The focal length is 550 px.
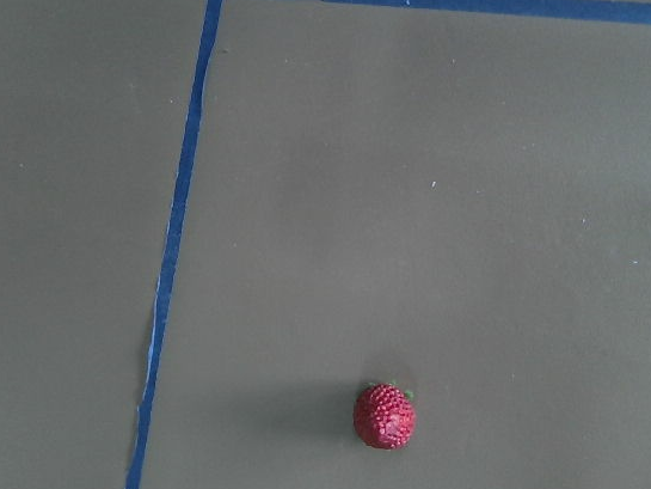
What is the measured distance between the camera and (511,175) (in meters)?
0.277

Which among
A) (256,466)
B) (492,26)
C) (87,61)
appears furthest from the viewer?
(87,61)

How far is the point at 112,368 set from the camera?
339 millimetres

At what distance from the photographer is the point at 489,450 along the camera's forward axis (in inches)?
11.18

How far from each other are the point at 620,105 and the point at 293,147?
0.165 m

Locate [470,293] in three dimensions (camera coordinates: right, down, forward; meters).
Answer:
(0.074, 0.025, 0.284)

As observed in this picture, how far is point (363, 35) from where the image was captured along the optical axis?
11.58 inches

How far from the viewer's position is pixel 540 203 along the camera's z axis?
27.4 cm

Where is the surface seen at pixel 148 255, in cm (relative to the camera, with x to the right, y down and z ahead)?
(-10.6, 0.6, 33.1)

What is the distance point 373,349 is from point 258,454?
0.091 meters

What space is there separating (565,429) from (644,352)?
0.173 ft

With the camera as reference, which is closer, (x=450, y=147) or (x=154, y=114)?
(x=450, y=147)

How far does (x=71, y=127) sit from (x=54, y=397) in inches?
6.76

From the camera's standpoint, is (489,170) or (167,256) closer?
(489,170)

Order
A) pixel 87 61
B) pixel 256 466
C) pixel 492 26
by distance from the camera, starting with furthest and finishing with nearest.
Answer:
pixel 87 61
pixel 256 466
pixel 492 26

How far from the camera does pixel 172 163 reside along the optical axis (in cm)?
32.5

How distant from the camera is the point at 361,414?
0.277m

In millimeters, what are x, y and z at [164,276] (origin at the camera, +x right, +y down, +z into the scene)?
(-96, 19, 329)

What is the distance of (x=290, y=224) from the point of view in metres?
0.308

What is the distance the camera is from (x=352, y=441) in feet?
0.990

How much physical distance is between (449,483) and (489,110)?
192 millimetres

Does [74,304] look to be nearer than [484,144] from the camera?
No

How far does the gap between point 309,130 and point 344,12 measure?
66 millimetres
